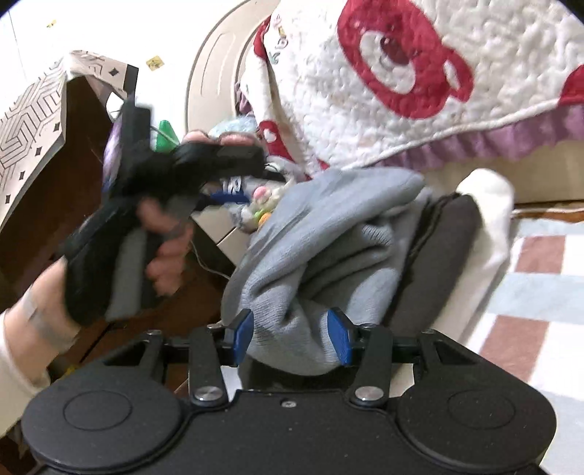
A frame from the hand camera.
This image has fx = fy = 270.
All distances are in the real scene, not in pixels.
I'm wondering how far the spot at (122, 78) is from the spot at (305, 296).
0.492 m

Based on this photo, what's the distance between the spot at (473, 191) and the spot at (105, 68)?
0.627 m

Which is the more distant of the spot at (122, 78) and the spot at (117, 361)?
the spot at (122, 78)

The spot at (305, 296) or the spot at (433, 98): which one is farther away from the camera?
the spot at (433, 98)

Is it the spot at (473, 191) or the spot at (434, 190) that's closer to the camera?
the spot at (473, 191)

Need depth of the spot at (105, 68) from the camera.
0.321 m

